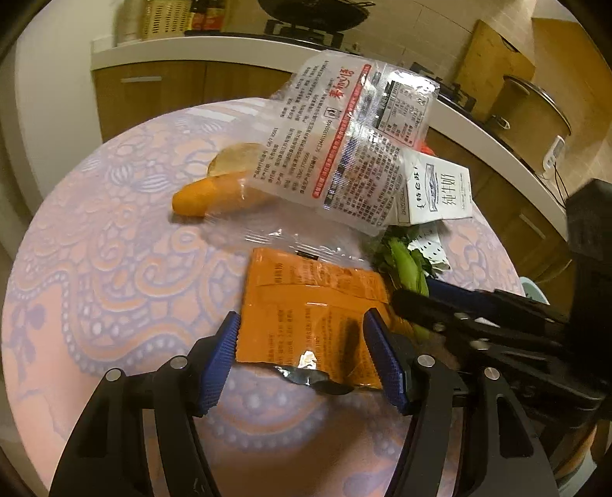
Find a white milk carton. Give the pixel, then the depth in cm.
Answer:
(437, 192), 17.1 cm

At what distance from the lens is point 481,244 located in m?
0.238

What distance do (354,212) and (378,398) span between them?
4.44 inches

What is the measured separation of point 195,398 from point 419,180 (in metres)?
0.179

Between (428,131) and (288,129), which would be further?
(428,131)

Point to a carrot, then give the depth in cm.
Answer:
(211, 196), 14.1 cm

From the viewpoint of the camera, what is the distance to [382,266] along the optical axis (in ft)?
0.544

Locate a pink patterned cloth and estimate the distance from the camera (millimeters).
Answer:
(110, 270), 116 millimeters

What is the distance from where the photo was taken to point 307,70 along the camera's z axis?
0.402ft

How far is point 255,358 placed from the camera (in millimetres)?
106

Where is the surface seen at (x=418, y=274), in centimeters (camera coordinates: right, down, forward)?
(7.6, 1.7, 14.9)

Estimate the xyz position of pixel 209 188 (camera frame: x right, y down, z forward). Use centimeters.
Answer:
(-6.1, -3.9, 14.1)

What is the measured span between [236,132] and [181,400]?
0.865 feet

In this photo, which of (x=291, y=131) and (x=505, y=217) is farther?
(x=505, y=217)

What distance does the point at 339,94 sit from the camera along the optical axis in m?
0.121

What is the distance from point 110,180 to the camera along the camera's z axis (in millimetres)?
157

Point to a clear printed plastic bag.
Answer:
(343, 145)

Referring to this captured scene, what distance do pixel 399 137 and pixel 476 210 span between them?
0.269 meters

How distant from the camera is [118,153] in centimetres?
18.0

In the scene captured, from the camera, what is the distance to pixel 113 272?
116 mm

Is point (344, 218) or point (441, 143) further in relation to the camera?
point (441, 143)

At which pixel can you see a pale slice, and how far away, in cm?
[234,161], 15.3 cm

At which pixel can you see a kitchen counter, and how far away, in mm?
(479, 133), 303 mm
